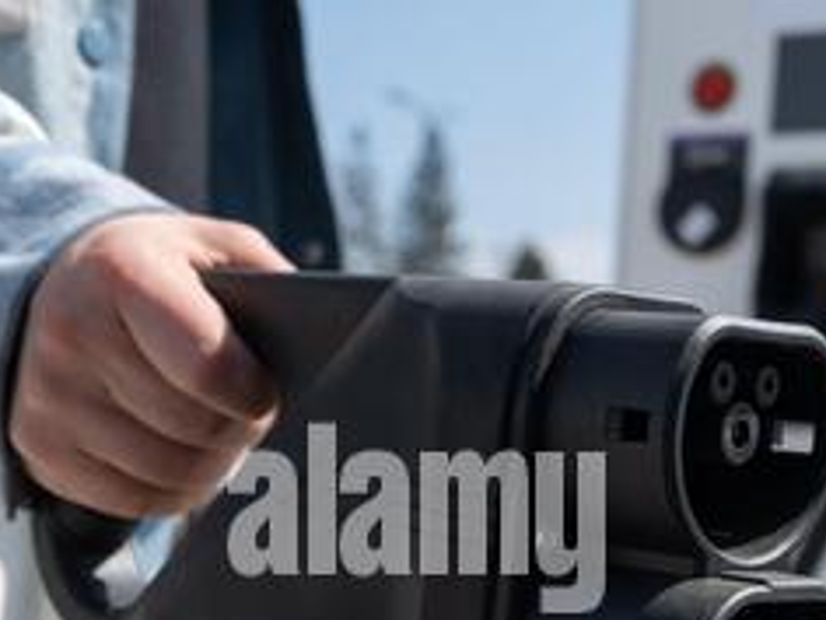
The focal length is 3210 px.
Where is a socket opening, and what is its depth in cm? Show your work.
Location: (757, 439)
Edge pixels: (750, 565), (764, 324)
Size in pixels = sqrt((764 - 750)**2 + (565 - 324)**2) = 241 px
Physical size ~ 6.0 cm
Distance from the camera = focal length * physical size / size in pixels = 3210 * 6.0 / 241 = 79.9 cm
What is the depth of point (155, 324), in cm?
84.1
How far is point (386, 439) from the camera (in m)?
0.819
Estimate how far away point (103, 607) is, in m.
0.940
